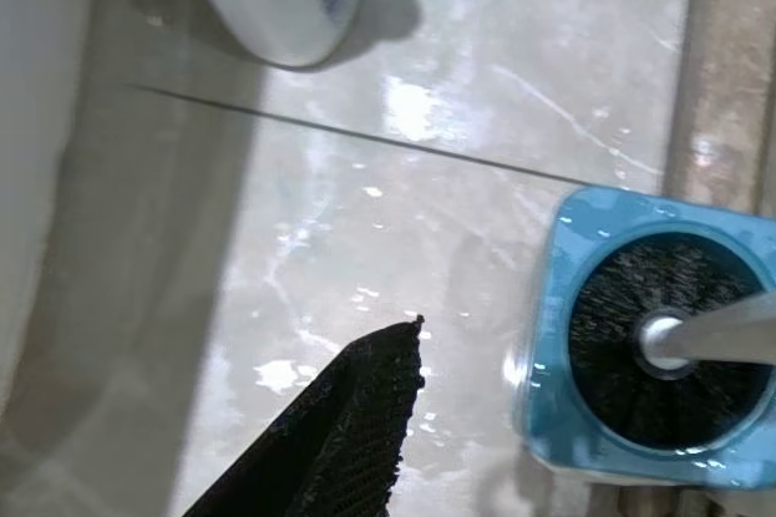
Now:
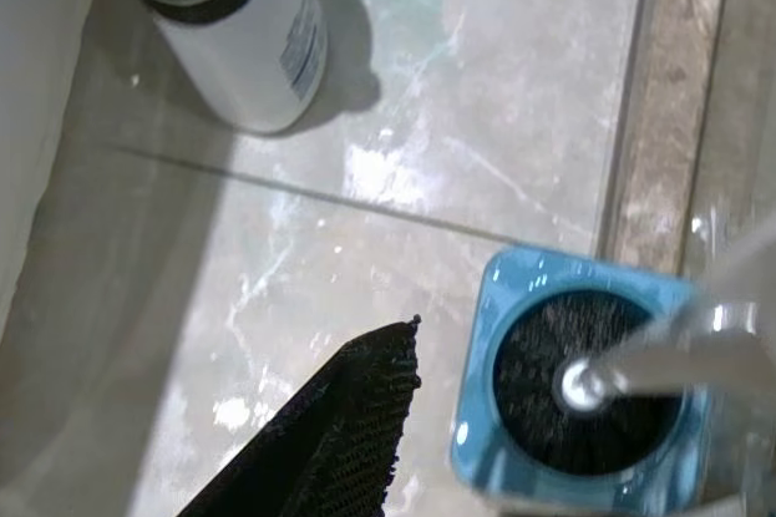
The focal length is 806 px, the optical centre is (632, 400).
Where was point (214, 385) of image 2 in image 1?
[258, 345]
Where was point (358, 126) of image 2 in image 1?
[397, 56]
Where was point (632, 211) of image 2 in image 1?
[702, 142]
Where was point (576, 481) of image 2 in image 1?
[653, 452]
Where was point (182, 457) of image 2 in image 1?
[227, 422]
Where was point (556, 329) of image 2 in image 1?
[632, 278]
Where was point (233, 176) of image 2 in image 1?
[266, 115]
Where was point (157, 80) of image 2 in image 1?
[179, 11]
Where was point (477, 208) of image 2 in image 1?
[530, 144]
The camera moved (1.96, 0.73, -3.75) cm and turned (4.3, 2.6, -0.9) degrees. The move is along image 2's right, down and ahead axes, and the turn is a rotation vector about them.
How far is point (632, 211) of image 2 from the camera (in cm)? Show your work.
In image 1: (702, 142)
Lens distortion: small
Corrected for the turn = (702, 142) rotated by (-4.3, -2.6, 0.9) degrees = (668, 209)
Disparity in x = 668 - 632 = 36 px
Pixels from centre = 668 - 632 = 36 px
Depth = (focal length * move right - pixels from centre * move ahead) / disparity = (806 * 1.96 - 36 * (-3.75)) / 36 = (1579.76 - (-135)) / 36 = 1714.76 / 36 = 47.6 cm
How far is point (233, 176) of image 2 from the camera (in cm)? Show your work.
In image 1: (266, 115)
Lens distortion: small
Corrected for the turn = (266, 115) rotated by (-4.3, -2.6, 0.9) degrees = (234, 170)
Disparity in y = 170 - 176 = -6 px, too small to triangulate
Depth by eye: about 46.2 cm
